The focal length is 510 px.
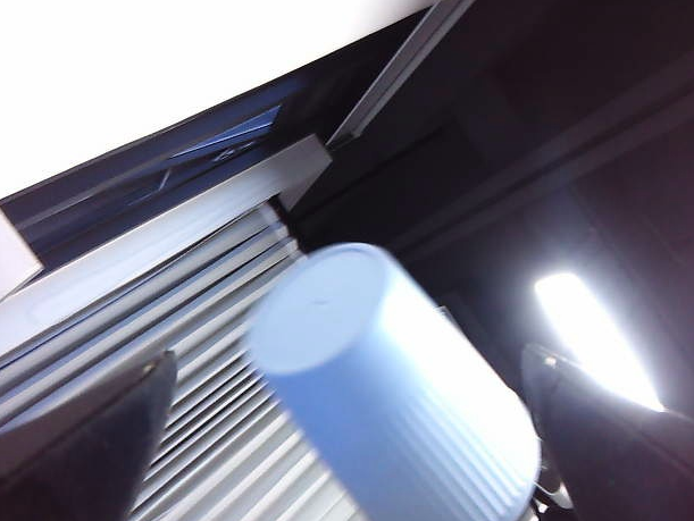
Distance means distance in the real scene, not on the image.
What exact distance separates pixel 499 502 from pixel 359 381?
4.9 cm

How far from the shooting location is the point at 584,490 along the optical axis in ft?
0.340

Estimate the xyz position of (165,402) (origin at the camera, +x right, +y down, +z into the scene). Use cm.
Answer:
(-4.2, 3.3, 12.0)

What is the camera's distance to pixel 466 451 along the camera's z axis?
0.137 meters

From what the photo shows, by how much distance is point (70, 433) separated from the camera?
8.9 centimetres

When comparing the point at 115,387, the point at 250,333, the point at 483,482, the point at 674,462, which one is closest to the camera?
the point at 674,462

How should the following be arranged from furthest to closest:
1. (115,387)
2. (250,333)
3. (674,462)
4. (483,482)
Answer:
(250,333)
(483,482)
(115,387)
(674,462)

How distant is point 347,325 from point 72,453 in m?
0.072

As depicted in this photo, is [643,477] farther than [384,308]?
No

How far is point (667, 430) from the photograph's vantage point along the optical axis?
87mm

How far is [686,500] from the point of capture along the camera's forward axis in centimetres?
7.7

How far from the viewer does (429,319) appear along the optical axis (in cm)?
15.0

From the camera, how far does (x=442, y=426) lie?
0.136 m

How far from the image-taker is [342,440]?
0.140 metres

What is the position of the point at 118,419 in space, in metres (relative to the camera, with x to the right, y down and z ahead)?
(-0.044, 0.031, 0.100)

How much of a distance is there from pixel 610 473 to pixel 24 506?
9.8cm

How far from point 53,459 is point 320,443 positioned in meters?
0.076

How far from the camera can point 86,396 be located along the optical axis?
0.340 ft

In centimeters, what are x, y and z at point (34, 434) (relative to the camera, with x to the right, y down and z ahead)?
(-5.4, 3.0, 9.0)

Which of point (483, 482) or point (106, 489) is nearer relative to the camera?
point (106, 489)

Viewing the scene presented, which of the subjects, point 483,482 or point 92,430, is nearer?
point 92,430

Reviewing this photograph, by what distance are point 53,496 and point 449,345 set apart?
101 mm

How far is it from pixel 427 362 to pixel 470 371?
0.016 m
